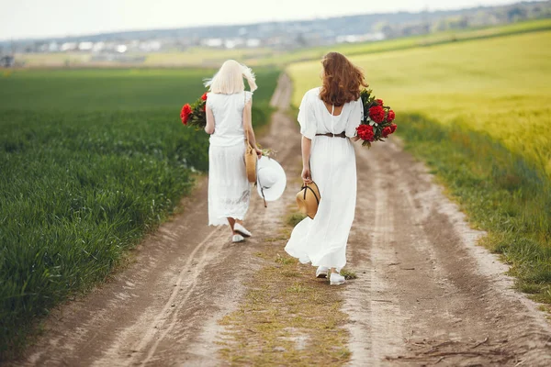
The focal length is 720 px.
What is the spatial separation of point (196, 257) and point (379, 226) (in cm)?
325

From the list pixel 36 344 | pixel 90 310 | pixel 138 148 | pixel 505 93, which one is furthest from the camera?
pixel 505 93

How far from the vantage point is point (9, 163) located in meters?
12.7

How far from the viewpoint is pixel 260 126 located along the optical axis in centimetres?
2822

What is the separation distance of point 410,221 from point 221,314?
5.48 metres

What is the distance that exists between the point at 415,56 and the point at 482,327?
6889cm

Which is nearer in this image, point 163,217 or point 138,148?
point 163,217

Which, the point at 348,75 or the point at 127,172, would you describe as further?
the point at 127,172

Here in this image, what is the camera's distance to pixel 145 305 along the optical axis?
7.35 meters

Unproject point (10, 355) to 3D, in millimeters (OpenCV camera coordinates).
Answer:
(-2022, 1314, 5465)

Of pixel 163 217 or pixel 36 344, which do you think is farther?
pixel 163 217

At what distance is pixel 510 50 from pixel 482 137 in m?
47.1

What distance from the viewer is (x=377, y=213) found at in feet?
40.1

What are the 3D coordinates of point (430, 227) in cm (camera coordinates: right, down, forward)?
(236, 67, 1094)

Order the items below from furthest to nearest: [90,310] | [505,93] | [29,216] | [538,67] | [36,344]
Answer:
[538,67], [505,93], [29,216], [90,310], [36,344]

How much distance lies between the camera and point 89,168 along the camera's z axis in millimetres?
11914

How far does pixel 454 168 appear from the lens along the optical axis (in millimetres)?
15305

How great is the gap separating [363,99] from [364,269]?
2.05 meters

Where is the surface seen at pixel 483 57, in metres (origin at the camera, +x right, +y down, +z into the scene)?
(17.64, -10.71, 60.75)

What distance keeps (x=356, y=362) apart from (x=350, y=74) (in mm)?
3218

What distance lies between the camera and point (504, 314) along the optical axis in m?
6.50

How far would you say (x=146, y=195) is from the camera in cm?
1105

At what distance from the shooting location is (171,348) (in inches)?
230
